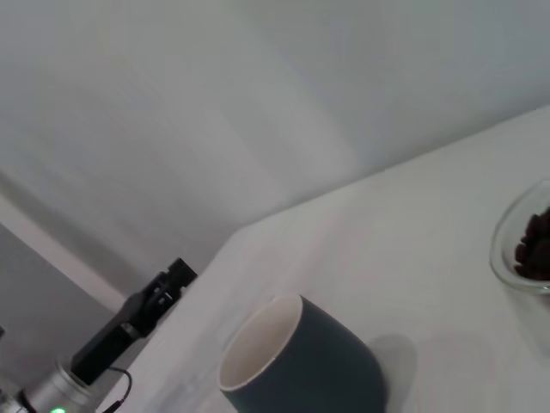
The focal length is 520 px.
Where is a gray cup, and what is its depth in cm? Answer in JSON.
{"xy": [293, 360], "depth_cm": 31.0}
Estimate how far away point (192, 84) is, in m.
0.725
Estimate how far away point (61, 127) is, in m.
0.994
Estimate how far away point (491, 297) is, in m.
0.347
